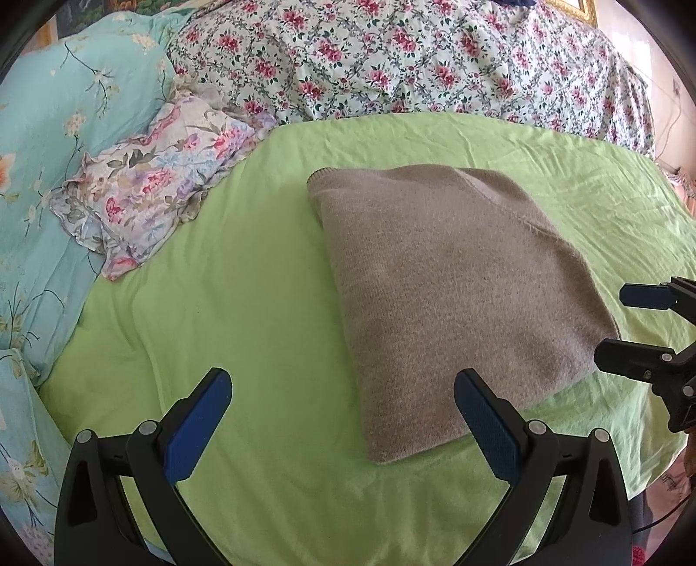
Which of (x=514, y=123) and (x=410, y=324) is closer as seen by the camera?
(x=410, y=324)

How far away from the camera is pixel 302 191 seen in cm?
35.5

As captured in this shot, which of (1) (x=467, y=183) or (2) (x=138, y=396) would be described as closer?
(2) (x=138, y=396)

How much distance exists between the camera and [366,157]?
0.39m

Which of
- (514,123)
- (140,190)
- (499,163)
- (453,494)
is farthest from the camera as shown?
(514,123)

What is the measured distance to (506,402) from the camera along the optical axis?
0.08 meters

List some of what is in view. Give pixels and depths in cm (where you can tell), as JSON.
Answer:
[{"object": "small floral pillow", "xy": [152, 187], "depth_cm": 32.7}, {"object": "turquoise floral quilt", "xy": [57, 131]}, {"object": "green sheet", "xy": [244, 279], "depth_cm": 27.7}, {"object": "taupe knitted garment", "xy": [453, 296], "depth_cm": 17.0}]

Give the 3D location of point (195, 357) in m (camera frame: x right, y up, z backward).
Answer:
(-0.139, -0.062, -0.220)

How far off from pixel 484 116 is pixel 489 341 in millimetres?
558

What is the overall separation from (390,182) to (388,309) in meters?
0.18

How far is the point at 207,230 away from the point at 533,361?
0.41 meters

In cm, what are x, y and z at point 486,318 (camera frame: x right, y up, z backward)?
(9.7, -1.8, -16.3)

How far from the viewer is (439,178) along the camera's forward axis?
0.27 meters

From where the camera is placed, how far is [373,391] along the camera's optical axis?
0.15m

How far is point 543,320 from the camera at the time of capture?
0.16 metres

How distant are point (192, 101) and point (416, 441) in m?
0.65

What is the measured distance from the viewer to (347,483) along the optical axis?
0.475ft

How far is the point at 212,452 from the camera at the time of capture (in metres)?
0.16
